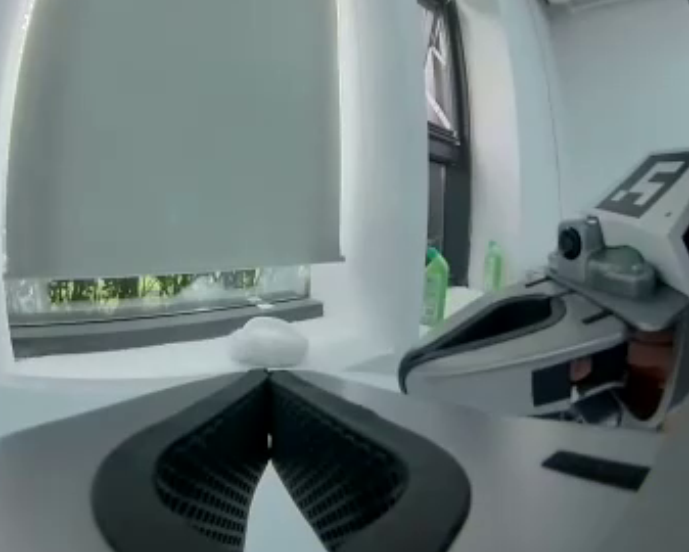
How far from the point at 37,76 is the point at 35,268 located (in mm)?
339

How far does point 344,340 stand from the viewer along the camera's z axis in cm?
77.6

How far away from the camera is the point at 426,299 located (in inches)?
33.94

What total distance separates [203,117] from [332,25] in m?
0.467

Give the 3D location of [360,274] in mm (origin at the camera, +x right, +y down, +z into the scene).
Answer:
(41, -2, 783)

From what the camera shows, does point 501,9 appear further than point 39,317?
Yes

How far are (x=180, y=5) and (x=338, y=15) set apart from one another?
43.8 centimetres

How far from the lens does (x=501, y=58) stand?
1.094 m

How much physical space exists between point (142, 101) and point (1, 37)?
0.265m

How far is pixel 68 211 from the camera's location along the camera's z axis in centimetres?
37.2

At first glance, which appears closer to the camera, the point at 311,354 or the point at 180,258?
the point at 180,258

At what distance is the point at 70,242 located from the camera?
382mm

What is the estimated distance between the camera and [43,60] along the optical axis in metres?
0.280

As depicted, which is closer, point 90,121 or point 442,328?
point 442,328

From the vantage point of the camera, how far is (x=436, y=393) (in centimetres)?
14.4

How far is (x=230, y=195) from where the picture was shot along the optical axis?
567 millimetres

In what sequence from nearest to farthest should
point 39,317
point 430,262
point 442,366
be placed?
point 442,366, point 39,317, point 430,262

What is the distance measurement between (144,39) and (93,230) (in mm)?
379

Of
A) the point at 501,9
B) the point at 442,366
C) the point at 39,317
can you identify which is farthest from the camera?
the point at 501,9

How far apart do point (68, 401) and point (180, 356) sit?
35.8cm

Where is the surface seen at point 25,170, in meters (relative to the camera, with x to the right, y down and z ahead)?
(-0.504, -0.155, 0.309)

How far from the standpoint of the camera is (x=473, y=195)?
132.7cm

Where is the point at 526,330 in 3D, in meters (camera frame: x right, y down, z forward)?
(0.085, 0.027, 0.144)
